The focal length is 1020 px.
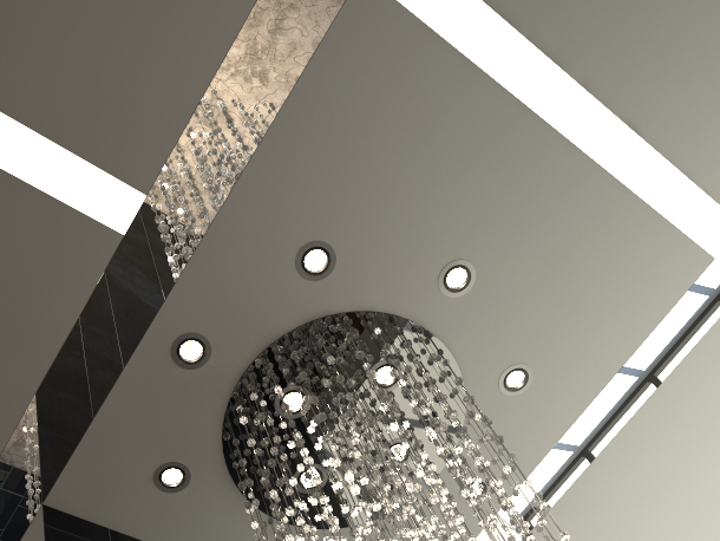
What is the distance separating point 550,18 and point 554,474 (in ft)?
7.92

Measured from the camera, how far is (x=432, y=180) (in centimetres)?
487

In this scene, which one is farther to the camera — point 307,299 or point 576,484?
point 576,484

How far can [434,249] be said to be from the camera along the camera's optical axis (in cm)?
501

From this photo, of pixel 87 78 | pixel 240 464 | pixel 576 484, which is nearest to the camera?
pixel 87 78

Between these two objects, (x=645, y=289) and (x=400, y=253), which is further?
(x=645, y=289)

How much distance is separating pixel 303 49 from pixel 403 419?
1.69m

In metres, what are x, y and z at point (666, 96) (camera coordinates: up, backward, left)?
(0.74, -5.02, -1.38)

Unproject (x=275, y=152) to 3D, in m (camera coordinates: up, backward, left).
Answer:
(0.47, -4.62, 0.36)

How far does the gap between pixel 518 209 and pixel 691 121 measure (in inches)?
34.5

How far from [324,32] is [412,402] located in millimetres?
1613

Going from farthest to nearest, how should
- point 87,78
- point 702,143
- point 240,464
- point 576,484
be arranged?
point 576,484
point 702,143
point 240,464
point 87,78

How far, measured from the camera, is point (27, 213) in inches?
174

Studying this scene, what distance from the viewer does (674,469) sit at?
19.8ft

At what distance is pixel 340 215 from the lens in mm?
4810

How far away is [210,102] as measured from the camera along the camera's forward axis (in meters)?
4.46

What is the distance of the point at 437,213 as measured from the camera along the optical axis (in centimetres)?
494

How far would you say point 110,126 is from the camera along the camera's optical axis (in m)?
4.39

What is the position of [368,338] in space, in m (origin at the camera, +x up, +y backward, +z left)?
(-0.33, -5.09, -0.04)

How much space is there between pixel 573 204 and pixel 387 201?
923mm

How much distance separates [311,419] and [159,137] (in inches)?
61.3

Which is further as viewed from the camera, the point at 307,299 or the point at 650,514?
the point at 650,514

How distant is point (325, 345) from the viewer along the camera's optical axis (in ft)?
16.5
